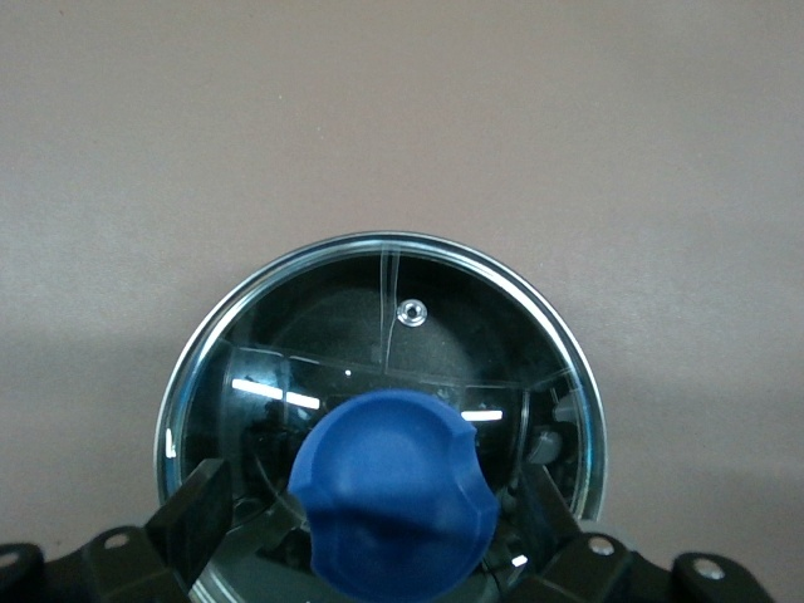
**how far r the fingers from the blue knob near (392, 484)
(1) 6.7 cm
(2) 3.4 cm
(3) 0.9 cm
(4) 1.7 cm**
2

